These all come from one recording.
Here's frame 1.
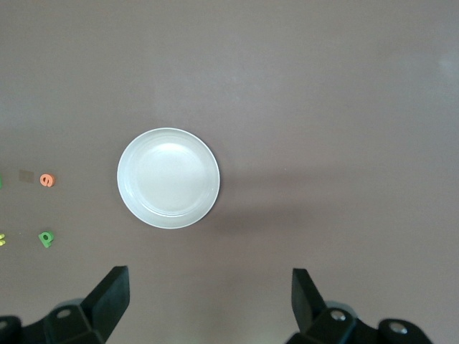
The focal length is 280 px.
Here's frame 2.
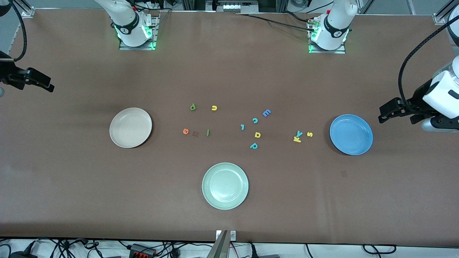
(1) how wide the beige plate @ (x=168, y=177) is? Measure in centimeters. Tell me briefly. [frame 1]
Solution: The beige plate @ (x=168, y=177) measures 19.9 cm across.
